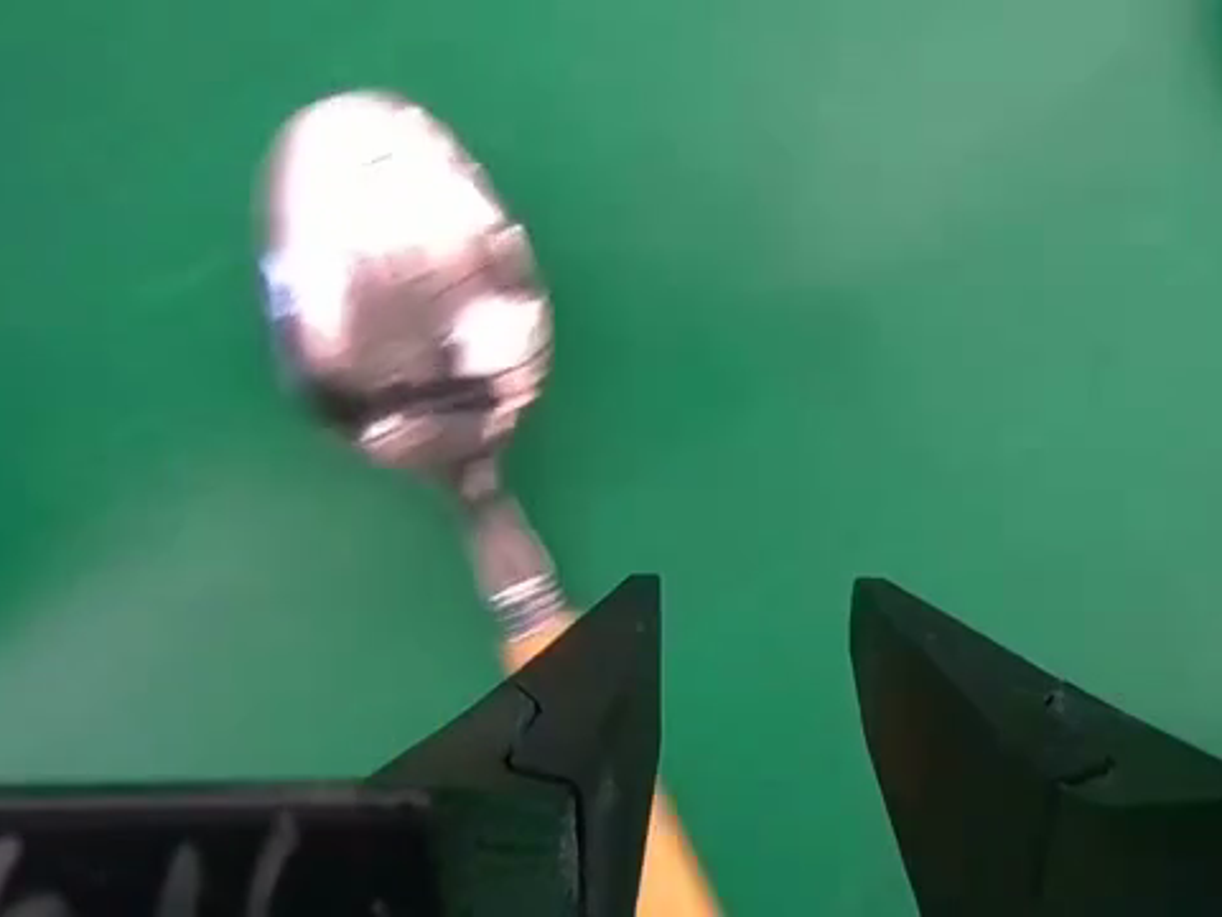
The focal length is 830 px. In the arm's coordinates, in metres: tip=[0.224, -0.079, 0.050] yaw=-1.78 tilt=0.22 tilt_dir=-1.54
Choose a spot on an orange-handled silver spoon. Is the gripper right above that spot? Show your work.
Orange-handled silver spoon: pixel (406, 281)
Going straight down, the gripper lands at: (677, 482)
Error right in the image ≈ -0.045 m
Error up in the image ≈ 0.042 m
Image right, in the arm's axes = (cos(yaw), sin(yaw)) = (cos(-1.78), sin(-1.78)) = (-0.208, -0.978)
Image up, in the arm's axes = (-sin(yaw), cos(yaw)) = (0.978, -0.208)
Move = error right × image right + error up × image up = -0.045 × (-0.208, -0.978) + 0.042 × (0.978, -0.208) = (0.050, 0.035) m
Goal = tip + move = (0.224, -0.079) + (0.050, 0.035) = (0.274, -0.044) m
Length of the move = √(0.050² + 0.035²) = 0.061 m
Lined up (within 0.02 m)? 0.061 ≥ 0.02, so no
